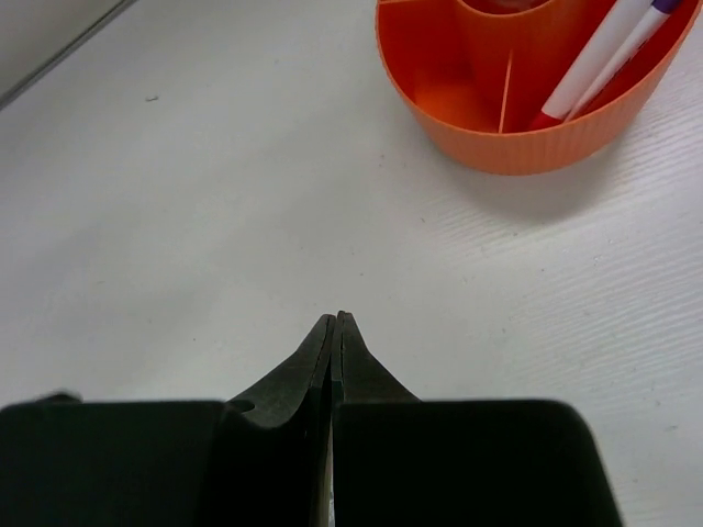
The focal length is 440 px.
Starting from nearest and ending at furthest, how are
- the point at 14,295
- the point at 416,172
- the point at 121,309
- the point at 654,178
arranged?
the point at 654,178
the point at 416,172
the point at 121,309
the point at 14,295

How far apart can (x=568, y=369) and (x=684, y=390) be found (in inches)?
2.35

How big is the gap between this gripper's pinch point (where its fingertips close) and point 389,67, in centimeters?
15.5

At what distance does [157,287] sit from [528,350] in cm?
32.6

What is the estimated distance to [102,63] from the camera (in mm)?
472

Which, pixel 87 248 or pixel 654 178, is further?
pixel 87 248

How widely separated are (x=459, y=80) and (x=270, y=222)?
7.15 inches

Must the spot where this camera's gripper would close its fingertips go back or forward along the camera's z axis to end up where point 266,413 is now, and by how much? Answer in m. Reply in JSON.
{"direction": "back", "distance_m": 0.080}

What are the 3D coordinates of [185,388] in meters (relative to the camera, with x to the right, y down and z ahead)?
(-0.149, 0.107, 0.382)

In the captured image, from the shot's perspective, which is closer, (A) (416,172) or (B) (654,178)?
(B) (654,178)

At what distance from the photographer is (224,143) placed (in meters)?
0.392

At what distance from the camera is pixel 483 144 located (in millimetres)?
219

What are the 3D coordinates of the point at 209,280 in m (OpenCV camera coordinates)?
(-0.128, 0.012, 0.383)

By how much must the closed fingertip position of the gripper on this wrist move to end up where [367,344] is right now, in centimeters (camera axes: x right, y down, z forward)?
(1.5, 3.8, 17.1)

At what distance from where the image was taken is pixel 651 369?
0.249m

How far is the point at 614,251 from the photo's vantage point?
263 mm

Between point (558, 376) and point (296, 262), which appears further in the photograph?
point (296, 262)

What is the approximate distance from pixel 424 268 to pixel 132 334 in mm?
290

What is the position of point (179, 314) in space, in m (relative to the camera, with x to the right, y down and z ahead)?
(-0.158, 0.043, 0.393)

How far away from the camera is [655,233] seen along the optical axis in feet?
0.838

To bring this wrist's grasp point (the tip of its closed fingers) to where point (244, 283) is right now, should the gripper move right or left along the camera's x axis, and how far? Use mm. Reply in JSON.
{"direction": "left", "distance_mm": 87}

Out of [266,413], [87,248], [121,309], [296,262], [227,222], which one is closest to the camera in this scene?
[266,413]

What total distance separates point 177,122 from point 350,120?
0.186 meters

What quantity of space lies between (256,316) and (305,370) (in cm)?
27.6

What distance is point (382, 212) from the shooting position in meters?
0.325

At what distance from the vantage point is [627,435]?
25.1 cm

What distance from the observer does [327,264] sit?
33.9cm
